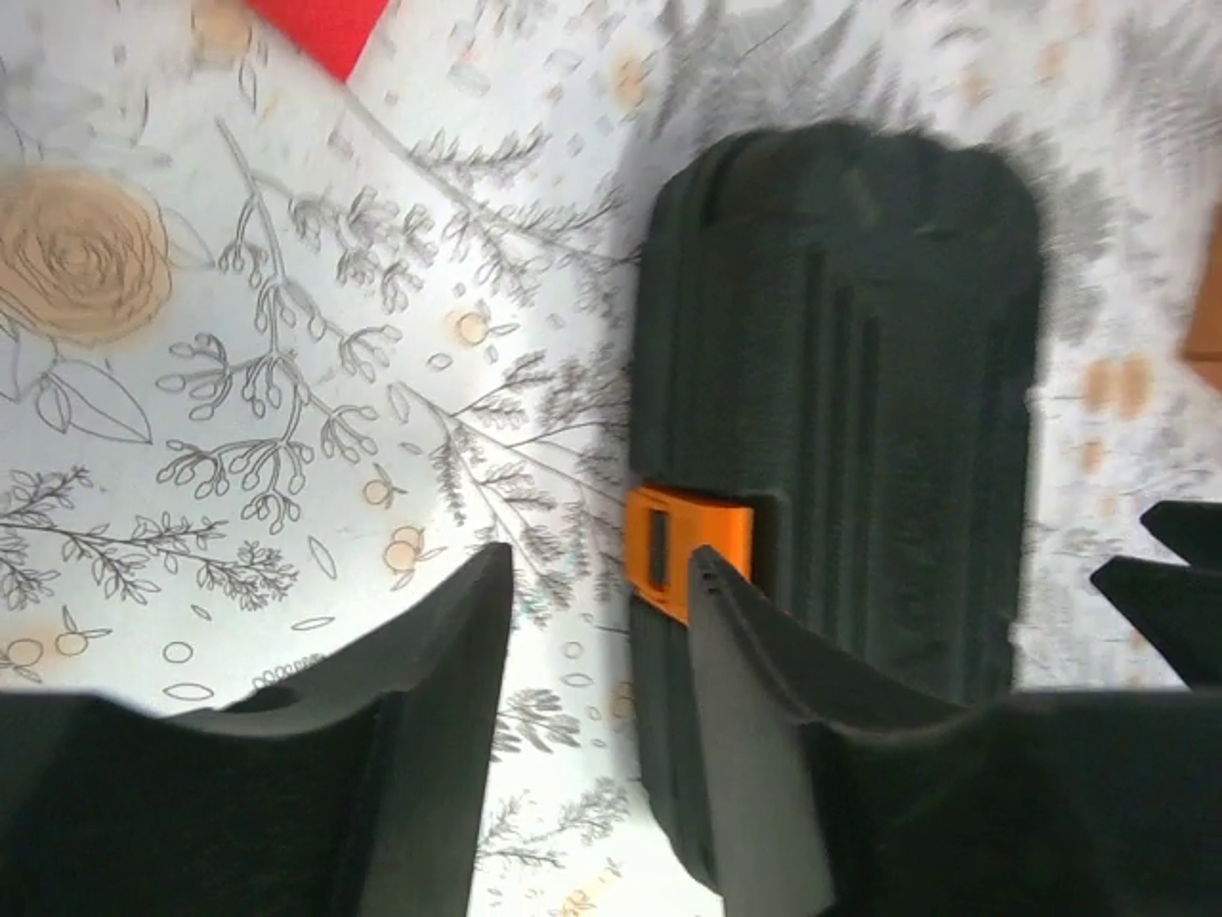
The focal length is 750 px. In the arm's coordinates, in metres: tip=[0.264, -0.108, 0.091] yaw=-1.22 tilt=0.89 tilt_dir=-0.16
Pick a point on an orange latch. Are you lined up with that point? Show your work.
Orange latch: at (669, 524)
Going straight down, the gripper lands at: (454, 498)
Error right in the picture ≈ 0.053 m
Error up in the picture ≈ -0.007 m
Picture right, in the arm's axes = (cos(yaw), sin(yaw)) = (cos(-1.22), sin(-1.22)) = (0.344, -0.939)
Picture up, in the arm's axes = (-sin(yaw), cos(yaw)) = (0.939, 0.344)
Move = error right · picture right + error up · picture up = 0.053 · (0.344, -0.939) + (-0.007) · (0.939, 0.344) = (0.012, -0.052) m
Goal = tip + move = (0.264, -0.108) + (0.012, -0.052) = (0.276, -0.160) m
Distance to move = √(0.012² + (-0.052)²) = 0.053 m
Lined up (within 0.02 m)? 0.053 ≥ 0.02, so no
